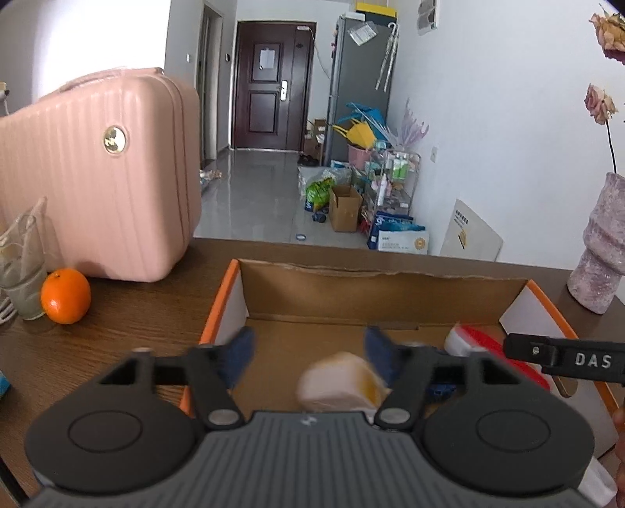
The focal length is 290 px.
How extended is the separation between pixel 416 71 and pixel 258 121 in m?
2.936

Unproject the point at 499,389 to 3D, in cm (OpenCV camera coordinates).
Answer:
(5.1, 3.5, 6.1)

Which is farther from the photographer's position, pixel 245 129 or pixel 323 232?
pixel 245 129

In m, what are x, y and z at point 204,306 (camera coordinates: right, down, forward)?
(-0.114, 0.050, 0.296)

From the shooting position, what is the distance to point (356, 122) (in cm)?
238.2

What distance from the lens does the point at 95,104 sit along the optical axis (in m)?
0.183

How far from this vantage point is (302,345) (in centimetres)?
26.6

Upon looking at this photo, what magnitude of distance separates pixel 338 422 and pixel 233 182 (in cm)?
319.3

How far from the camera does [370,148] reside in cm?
215.3

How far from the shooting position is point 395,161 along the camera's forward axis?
5.335ft

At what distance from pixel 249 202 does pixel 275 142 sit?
2.146 m

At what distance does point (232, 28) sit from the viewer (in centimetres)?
316.1

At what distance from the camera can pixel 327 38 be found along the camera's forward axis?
3359 mm

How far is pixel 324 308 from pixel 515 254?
0.921 metres

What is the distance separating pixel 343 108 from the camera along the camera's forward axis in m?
2.436

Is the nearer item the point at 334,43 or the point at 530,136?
the point at 530,136
